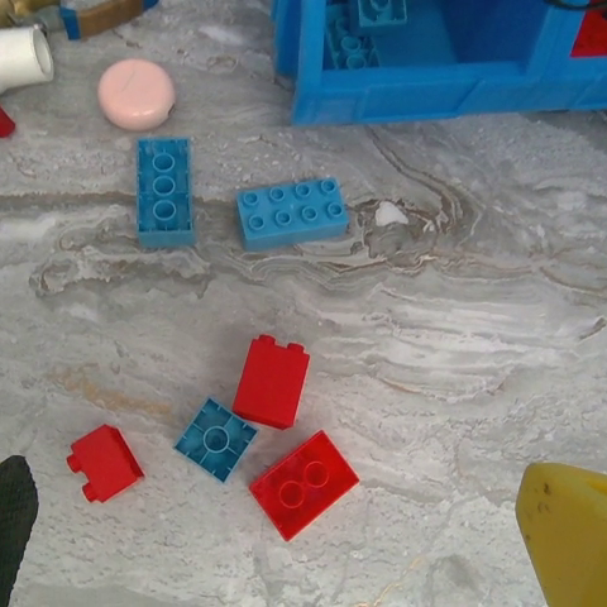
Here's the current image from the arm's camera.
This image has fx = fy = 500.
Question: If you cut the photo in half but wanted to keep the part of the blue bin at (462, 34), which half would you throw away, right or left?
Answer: Left.

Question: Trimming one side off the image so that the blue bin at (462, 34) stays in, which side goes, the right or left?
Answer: Left.

